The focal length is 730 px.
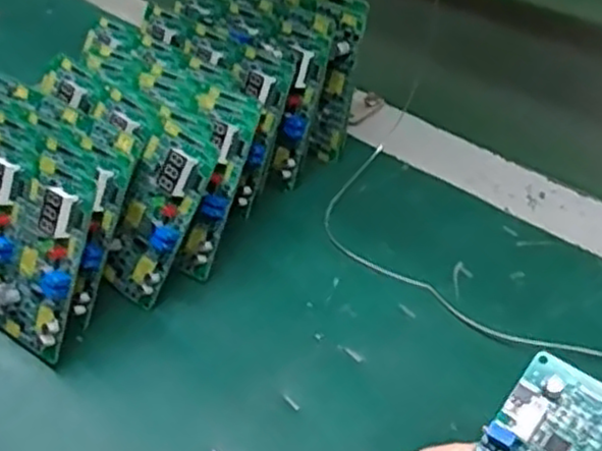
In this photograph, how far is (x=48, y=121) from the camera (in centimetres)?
43.6

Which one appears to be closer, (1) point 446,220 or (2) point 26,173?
(2) point 26,173

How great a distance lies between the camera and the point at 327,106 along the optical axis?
50.0 cm

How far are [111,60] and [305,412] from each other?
268 mm

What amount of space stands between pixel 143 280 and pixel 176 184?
0.059 m

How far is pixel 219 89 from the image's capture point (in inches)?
18.03

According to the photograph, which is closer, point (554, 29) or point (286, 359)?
point (286, 359)

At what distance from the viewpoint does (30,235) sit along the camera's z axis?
0.396 m

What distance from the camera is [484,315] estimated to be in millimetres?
409

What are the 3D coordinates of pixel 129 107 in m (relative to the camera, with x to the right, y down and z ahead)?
(-0.103, -0.071, 0.439)

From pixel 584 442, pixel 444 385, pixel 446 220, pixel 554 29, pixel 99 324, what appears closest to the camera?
pixel 584 442

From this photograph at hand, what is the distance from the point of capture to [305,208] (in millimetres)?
482

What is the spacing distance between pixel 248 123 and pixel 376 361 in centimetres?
15.6

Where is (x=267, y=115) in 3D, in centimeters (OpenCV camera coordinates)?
(-2.1, -6.8, 45.7)

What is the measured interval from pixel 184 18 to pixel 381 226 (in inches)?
8.06

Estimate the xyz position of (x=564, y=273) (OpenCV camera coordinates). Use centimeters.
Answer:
(15.3, 2.8, 42.5)

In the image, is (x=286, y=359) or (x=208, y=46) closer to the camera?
(x=286, y=359)

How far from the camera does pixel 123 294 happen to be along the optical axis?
432 mm

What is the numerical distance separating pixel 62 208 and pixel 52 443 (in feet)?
0.392

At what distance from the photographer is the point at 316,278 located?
0.436 m

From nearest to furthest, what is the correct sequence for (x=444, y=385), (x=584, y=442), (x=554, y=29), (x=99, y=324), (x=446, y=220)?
1. (x=584, y=442)
2. (x=444, y=385)
3. (x=99, y=324)
4. (x=446, y=220)
5. (x=554, y=29)

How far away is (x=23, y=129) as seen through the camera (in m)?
0.423

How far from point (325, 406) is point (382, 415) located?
0.029m
